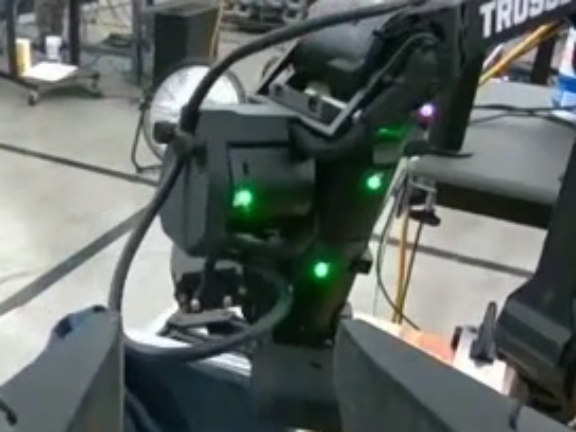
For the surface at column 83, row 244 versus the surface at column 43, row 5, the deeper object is the surface at column 43, row 5.
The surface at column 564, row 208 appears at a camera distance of 0.6 m.
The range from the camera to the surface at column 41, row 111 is 4.1 m.
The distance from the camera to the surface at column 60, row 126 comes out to 3.9 m.
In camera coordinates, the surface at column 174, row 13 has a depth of 4.3 m.
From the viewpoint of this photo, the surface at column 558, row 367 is 0.6 m away.
